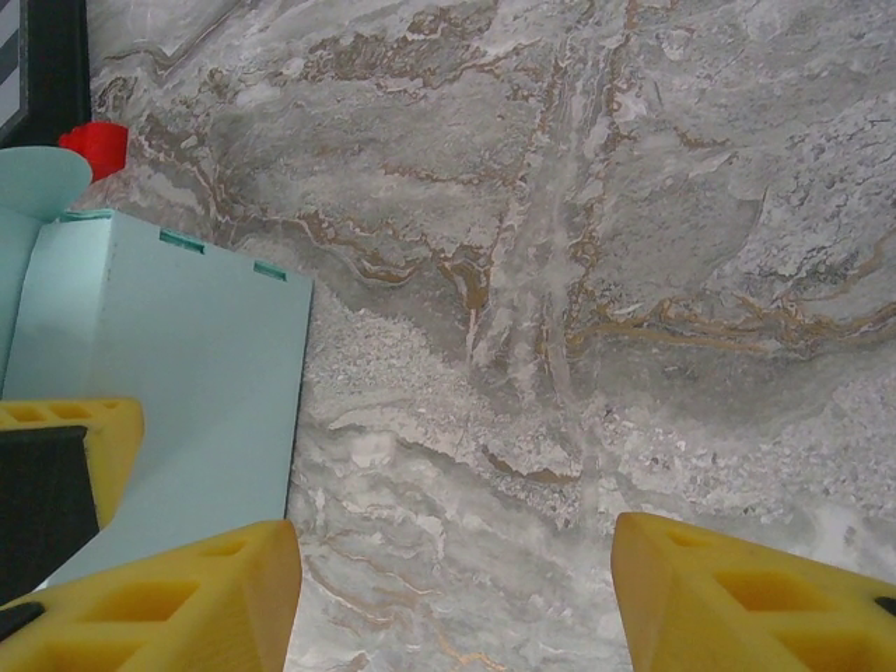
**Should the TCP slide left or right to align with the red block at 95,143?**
Left.

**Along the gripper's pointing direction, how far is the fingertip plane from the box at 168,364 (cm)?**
12cm.

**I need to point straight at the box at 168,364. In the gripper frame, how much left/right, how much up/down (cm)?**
Left by 11cm, down by 3cm.

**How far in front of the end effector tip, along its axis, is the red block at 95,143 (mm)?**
337mm.

